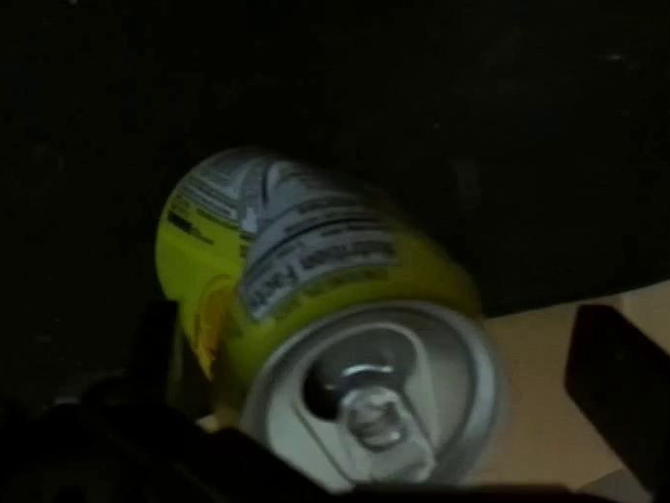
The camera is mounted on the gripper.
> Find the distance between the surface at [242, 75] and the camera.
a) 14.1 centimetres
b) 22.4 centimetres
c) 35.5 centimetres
b
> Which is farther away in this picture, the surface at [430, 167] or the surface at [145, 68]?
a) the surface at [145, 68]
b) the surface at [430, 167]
b
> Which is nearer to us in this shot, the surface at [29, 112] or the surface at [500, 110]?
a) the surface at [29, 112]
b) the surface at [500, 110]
a
